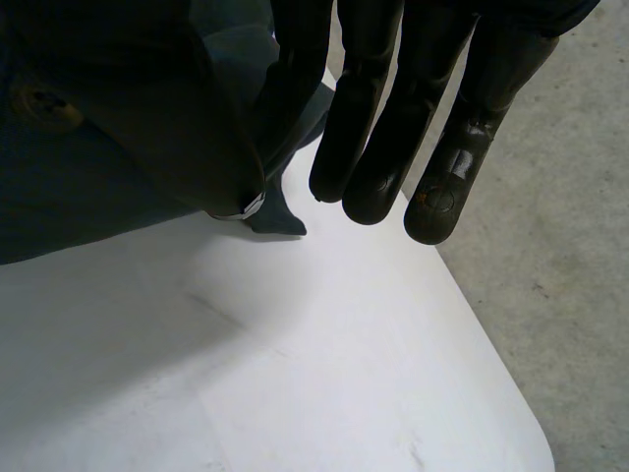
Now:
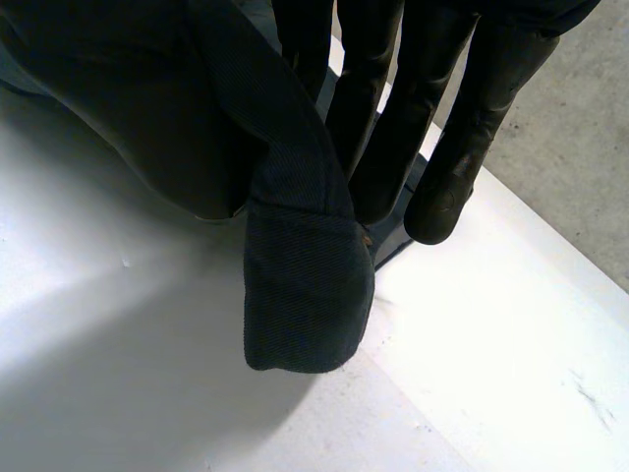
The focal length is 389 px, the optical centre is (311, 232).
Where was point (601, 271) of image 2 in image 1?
[490, 341]
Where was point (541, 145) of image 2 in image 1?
[470, 210]
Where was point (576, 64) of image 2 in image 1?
[518, 147]
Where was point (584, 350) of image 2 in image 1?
[435, 414]
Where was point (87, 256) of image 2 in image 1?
out of view
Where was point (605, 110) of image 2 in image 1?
[531, 197]
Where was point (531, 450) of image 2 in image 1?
out of view
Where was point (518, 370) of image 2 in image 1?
[355, 422]
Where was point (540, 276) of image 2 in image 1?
[423, 334]
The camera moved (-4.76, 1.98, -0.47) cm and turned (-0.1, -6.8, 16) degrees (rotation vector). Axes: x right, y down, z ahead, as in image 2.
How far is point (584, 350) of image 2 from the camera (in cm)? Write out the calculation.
Match in image 1: (435, 414)
Lens distortion: small
Without the rotation = (435, 414) rotated by (0.1, 6.8, -16) degrees = (536, 373)
Disparity in x = 536 − 584 = -48 px
Pixels from centre = 536 − 311 = 225 px
Depth = (focal length × move right − pixels from centre × move ahead) / disparity = (389 × (-4.76) − 225 × (-0.47)) / (-48) = (-1851.64 − (-105.75)) / (-48) = -1745.89 / (-48) = 36.4 cm
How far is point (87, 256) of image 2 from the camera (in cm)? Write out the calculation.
Match in image 1: out of view, so can't triangulate
Depth by eye ≈ 16.1 cm
